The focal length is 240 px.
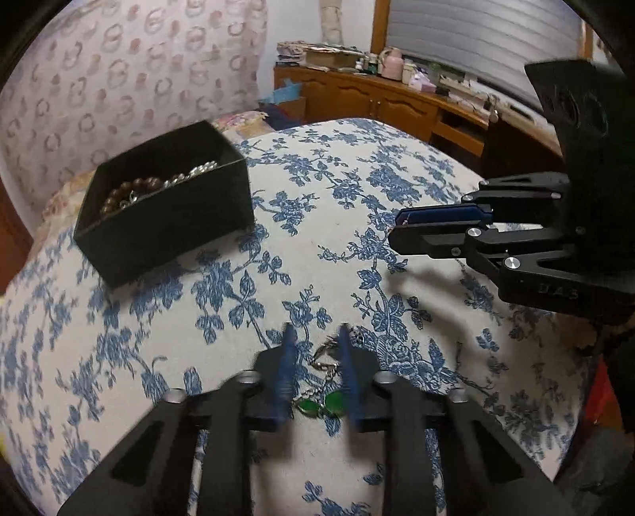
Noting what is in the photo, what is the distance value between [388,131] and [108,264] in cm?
40.4

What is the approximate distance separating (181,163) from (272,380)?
0.778ft

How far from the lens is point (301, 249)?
0.556 ft

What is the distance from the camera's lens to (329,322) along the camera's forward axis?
13.7 cm

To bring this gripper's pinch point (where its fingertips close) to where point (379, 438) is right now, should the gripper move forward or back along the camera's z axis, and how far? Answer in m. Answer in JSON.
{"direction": "back", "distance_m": 0.033}

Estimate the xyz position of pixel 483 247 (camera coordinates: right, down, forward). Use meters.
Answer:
(0.075, -0.010, 0.091)

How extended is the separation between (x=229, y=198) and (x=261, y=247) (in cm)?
4.1

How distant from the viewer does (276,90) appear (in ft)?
4.598

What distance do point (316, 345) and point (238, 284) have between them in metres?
0.062

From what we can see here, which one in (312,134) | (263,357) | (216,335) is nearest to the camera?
(263,357)

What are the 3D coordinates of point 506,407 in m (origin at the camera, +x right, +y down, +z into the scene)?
(0.120, 0.087, 0.101)

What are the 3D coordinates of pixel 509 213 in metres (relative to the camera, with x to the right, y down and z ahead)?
(0.119, -0.035, 0.114)

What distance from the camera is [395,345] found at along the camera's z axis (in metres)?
0.129

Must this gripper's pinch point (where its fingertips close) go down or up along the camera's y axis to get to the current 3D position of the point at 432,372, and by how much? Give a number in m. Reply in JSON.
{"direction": "down", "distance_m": 0.023}

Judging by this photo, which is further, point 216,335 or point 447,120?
point 447,120

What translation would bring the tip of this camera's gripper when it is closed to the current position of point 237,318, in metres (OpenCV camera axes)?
(-0.046, -0.007, 0.004)

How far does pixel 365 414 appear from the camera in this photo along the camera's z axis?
64 mm

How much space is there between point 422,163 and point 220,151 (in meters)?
0.241

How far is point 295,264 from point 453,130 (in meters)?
1.235

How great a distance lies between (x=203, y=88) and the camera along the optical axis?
1.368m

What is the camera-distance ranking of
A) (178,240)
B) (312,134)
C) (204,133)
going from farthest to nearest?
1. (312,134)
2. (204,133)
3. (178,240)

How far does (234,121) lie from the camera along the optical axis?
107.6cm

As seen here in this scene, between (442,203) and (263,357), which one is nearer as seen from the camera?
(263,357)

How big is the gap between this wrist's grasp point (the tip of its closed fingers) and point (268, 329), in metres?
0.027

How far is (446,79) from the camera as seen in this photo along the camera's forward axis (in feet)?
3.479

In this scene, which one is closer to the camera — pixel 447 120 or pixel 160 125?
pixel 447 120

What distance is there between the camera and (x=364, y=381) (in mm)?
80
